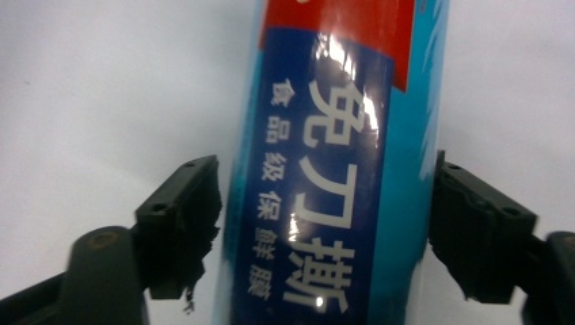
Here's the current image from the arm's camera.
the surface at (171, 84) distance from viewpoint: 12.1 cm
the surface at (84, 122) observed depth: 12.0 cm
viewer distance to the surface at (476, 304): 11.7 cm
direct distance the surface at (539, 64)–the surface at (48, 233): 21.7 cm
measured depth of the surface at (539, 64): 12.5 cm
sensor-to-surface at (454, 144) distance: 12.4 cm
